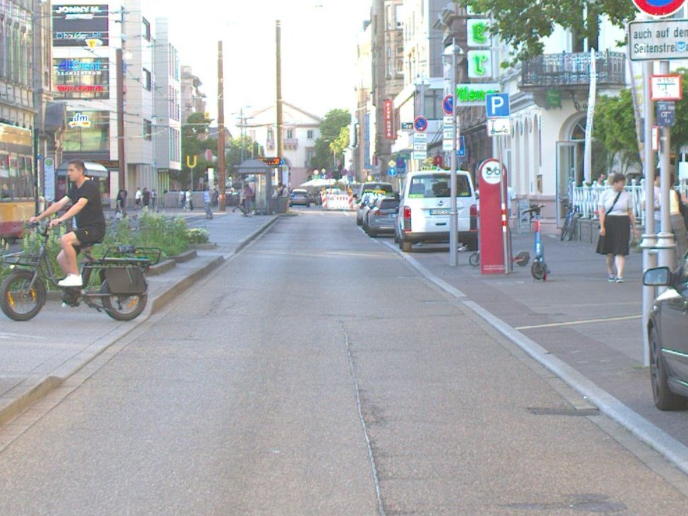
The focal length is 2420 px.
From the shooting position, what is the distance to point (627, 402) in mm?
17801

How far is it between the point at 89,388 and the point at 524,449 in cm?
513

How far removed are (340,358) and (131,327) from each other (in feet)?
17.2

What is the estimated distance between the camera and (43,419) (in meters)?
16.2

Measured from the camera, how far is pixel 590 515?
467 inches

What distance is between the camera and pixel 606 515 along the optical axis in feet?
38.9

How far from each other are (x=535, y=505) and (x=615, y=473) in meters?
1.53

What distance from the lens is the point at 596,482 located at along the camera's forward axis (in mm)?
12971

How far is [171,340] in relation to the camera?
24632 mm

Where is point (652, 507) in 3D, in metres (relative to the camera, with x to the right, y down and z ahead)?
(1.54, 1.23, 12.06)

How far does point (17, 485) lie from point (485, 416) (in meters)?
4.94

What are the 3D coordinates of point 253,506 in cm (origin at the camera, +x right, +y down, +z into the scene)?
(-44, 121, 1185)

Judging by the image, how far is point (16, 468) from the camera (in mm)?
13324

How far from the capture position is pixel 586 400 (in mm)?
18280

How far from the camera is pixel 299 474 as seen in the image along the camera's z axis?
13259 millimetres

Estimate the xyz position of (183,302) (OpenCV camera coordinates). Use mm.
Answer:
(-2092, 571, 31598)
